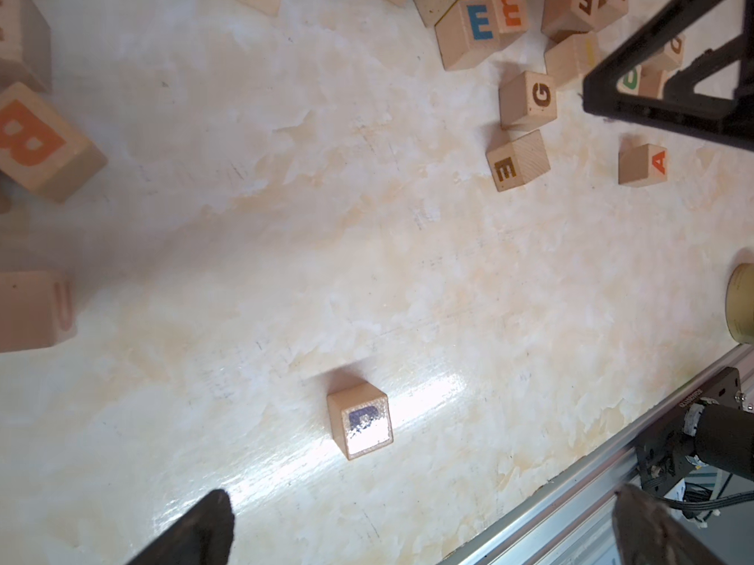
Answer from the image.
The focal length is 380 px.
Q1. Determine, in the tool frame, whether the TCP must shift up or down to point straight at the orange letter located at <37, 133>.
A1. Up.

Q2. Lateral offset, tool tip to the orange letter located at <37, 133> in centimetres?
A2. 15.0 cm left.

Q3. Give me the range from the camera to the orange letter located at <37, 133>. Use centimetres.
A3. 14.8 cm.

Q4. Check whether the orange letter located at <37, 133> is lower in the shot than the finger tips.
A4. No.

